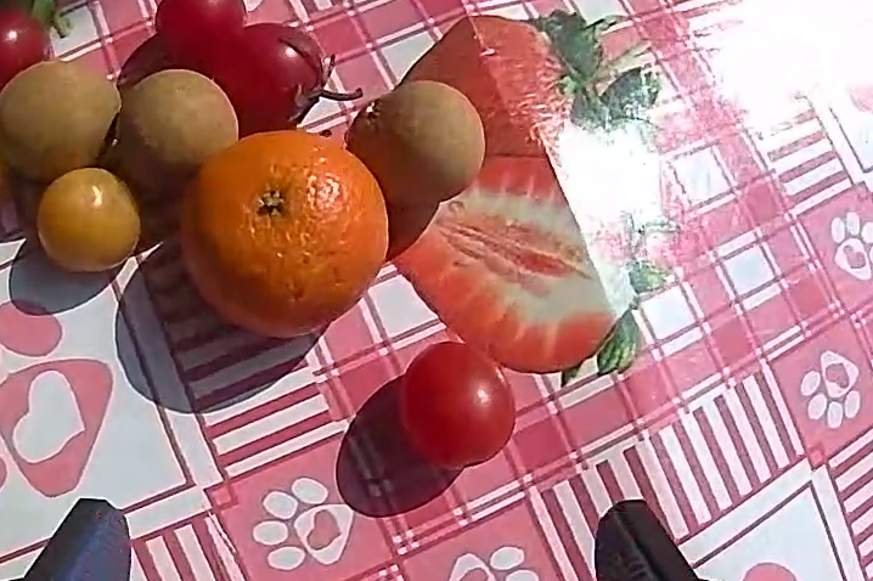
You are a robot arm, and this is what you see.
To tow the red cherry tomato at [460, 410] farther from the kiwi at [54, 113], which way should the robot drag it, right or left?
right
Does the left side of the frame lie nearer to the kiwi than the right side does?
yes
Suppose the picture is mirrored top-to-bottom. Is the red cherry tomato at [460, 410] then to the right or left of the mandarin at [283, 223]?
right
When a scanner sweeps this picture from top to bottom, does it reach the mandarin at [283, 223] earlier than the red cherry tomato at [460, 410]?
yes
